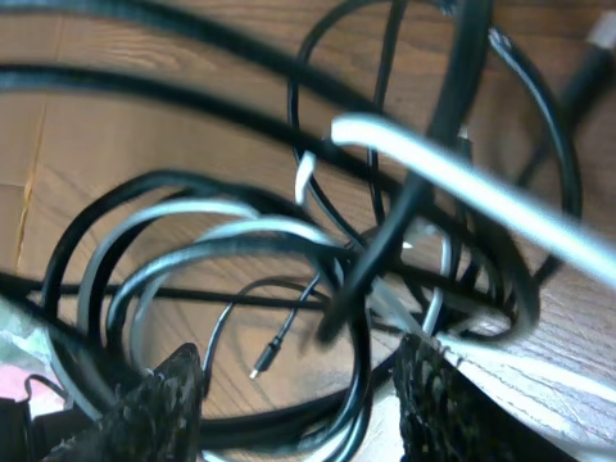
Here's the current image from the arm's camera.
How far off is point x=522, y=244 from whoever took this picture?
Looking through the camera, point x=522, y=244 is about 8 inches away.
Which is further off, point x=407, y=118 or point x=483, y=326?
Ranking point x=407, y=118 and point x=483, y=326 by depth, the farther comes out as point x=407, y=118.
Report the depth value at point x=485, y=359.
Point x=485, y=359 appears at a camera distance of 8 inches.
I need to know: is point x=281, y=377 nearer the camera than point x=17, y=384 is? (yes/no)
yes
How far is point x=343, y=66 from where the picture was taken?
The camera is separated from point x=343, y=66 by 12 inches.
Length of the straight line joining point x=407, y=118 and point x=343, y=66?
The vector from point x=407, y=118 to point x=343, y=66 has a length of 3 inches.
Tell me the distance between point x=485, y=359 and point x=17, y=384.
A straight line from point x=485, y=359 to point x=17, y=384 would be 41 inches long.
